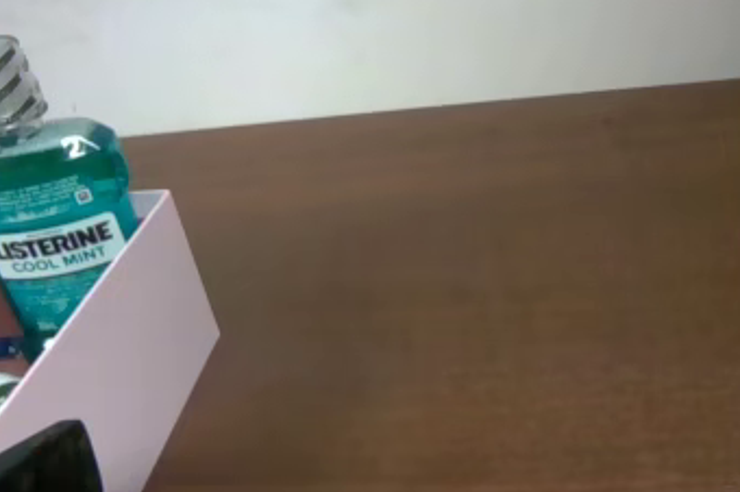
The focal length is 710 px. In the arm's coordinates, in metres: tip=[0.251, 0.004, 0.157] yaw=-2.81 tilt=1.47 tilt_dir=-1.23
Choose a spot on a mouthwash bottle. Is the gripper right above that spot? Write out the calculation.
Mouthwash bottle: pixel (29, 179)
Where the gripper would land: below the image
Error right in the image ≈ -0.181 m
Error up in the image ≈ 0.197 m
Image right, in the arm's axes = (cos(yaw), sin(yaw)) = (cos(-2.81), sin(-2.81)) = (-0.946, -0.326)
Image up, in the arm's axes = (-sin(yaw), cos(yaw)) = (0.326, -0.946)
Move = error right × image right + error up × image up = -0.181 × (-0.946, -0.326) + 0.197 × (0.326, -0.946) = (0.235, -0.127) m
New position = tip + move = (0.251, 0.004) + (0.235, -0.127) = (0.486, -0.123) m
Distance to move = √(0.235² + (-0.127)²) = 0.267 m
Lined up (within 0.02 m)? 0.267 ≥ 0.02, so no
